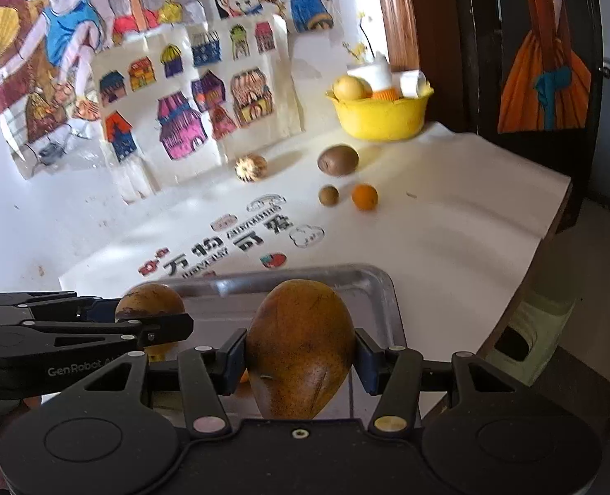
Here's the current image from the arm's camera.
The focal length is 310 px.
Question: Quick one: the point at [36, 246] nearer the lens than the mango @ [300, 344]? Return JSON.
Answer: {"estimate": false}

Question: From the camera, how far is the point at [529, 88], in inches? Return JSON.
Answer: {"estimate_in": 26.4}

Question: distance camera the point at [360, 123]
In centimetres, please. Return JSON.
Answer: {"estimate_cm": 52.7}

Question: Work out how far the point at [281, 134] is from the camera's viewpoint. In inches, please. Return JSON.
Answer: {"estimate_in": 23.0}

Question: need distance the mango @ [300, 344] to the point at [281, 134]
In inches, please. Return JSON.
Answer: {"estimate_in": 21.3}

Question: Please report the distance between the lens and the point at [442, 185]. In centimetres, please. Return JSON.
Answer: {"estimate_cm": 41.7}

